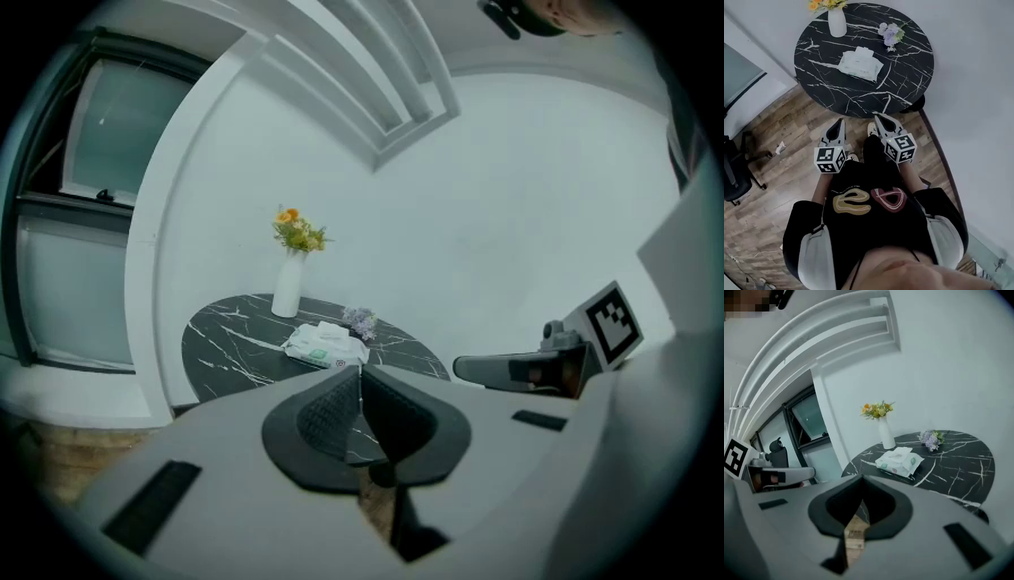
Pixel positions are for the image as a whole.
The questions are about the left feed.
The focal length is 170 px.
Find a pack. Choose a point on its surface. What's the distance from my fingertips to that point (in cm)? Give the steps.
Where the fingertips would meet: pixel (372, 365), depth ≈ 11.0 cm
Pack: pixel (323, 345), depth ≈ 37.1 cm
Ahead = object depth - fingertip depth = 37.1 - 11.0 = 26.1 cm
Right of the fingertips ≈ -9.2 cm
Down from the fingertips ≈ 7.8 cm
Straight-line distance = √(ahead² + right² + down²) = √(26.1² + (-9.2)² + 7.8²) = 28.8 cm
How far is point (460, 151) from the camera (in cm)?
68.4
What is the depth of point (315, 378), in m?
0.09
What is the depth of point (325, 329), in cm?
44.0
